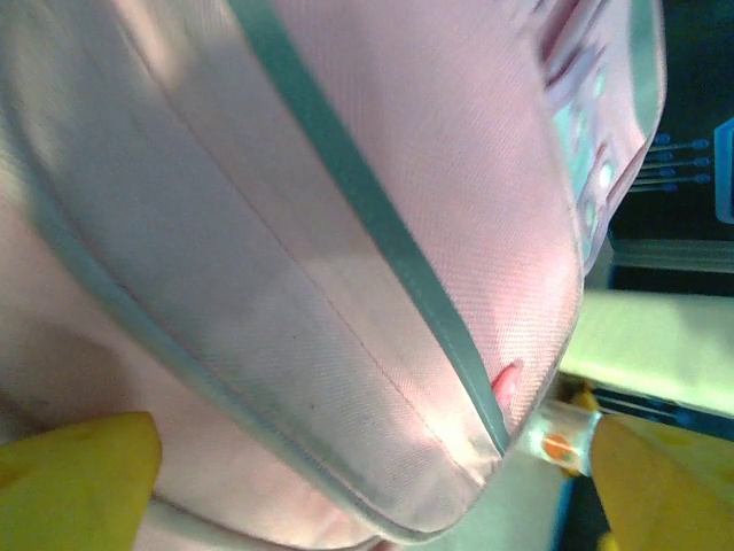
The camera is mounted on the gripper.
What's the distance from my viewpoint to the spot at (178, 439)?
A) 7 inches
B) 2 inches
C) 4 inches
C
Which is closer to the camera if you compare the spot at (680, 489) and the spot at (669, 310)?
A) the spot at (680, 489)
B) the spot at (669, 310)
A
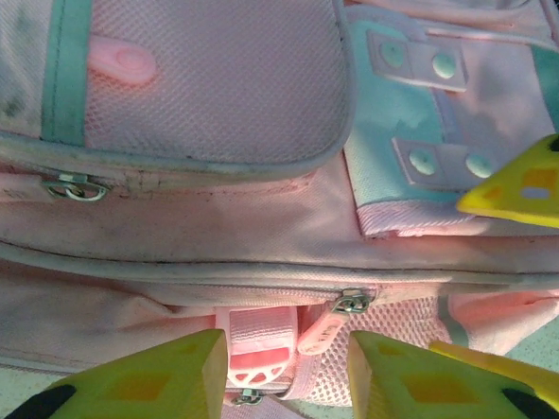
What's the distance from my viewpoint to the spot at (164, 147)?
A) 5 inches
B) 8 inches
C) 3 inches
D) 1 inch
A
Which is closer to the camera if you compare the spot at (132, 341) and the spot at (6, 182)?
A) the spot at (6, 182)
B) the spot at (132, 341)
A
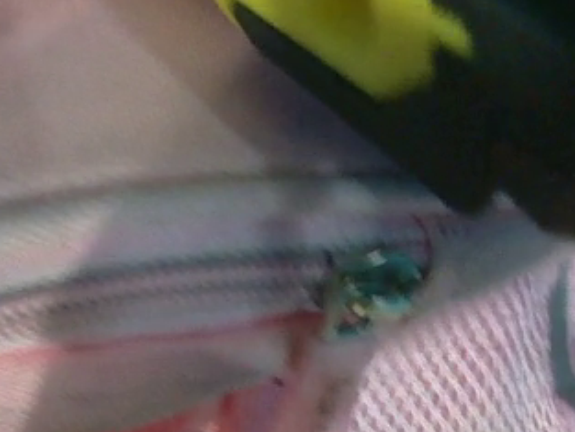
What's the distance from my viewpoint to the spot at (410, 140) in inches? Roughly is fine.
2 inches
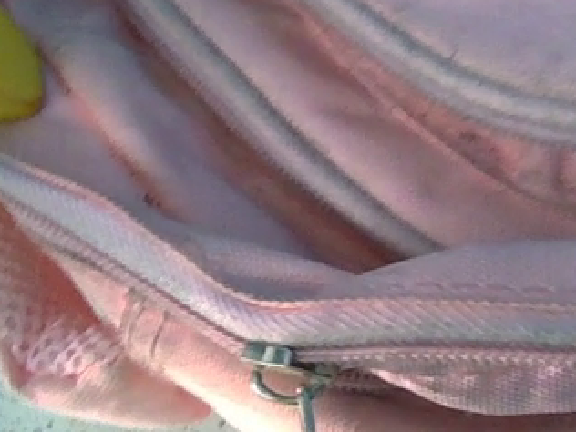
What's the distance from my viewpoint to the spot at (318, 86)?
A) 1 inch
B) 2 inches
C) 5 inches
C
